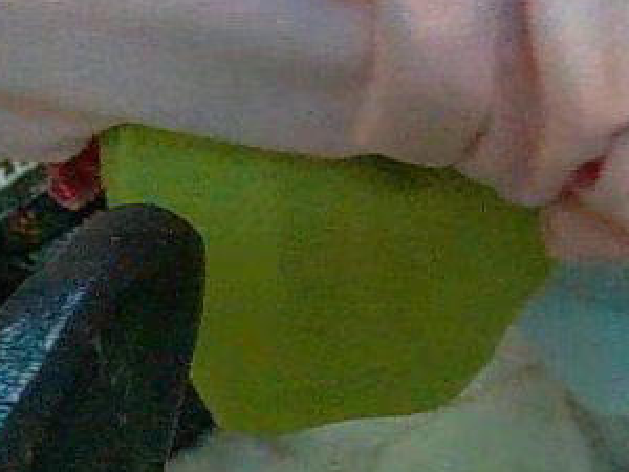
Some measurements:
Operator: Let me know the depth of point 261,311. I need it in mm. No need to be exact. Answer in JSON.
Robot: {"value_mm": 164}
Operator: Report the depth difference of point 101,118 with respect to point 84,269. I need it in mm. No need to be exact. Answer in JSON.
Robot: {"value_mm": 63}
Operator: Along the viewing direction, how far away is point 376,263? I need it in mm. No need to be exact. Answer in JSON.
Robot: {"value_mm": 155}
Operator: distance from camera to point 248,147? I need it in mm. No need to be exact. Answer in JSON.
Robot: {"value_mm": 142}
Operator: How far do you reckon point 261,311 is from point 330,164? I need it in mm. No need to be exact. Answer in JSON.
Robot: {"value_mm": 37}
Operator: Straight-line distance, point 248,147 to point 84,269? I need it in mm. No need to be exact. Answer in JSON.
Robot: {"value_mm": 65}
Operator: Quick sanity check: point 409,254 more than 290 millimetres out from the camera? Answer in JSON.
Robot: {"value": false}
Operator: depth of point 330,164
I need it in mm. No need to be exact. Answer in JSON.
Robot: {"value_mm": 141}
